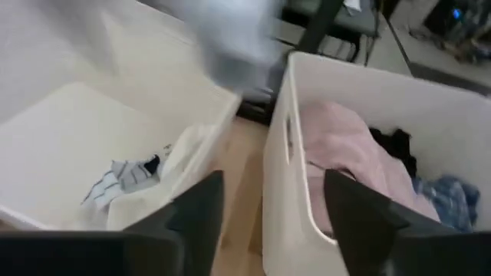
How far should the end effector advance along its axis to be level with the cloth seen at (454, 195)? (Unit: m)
The axial distance from the jaws to the cloth seen at (454, 195) is 0.224 meters.
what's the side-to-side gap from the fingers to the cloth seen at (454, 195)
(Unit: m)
The side-to-side move that centers the gripper on the cloth seen at (454, 195) is 0.302 meters to the right.
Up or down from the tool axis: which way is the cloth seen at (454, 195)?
In the gripper's own frame, the vertical direction toward the cloth seen at (454, 195) is down.
